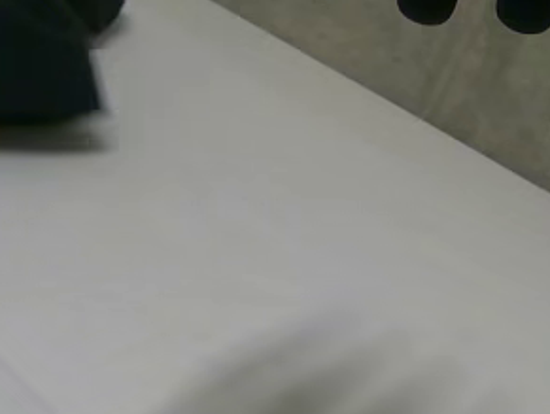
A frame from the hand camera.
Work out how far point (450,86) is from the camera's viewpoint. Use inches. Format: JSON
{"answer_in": 27.9}
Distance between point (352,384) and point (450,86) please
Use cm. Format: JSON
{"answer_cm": 48.5}
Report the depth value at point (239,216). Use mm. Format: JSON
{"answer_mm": 367}
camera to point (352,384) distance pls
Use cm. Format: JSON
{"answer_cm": 28.0}
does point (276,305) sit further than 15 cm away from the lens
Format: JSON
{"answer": true}
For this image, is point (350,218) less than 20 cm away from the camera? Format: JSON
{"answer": false}
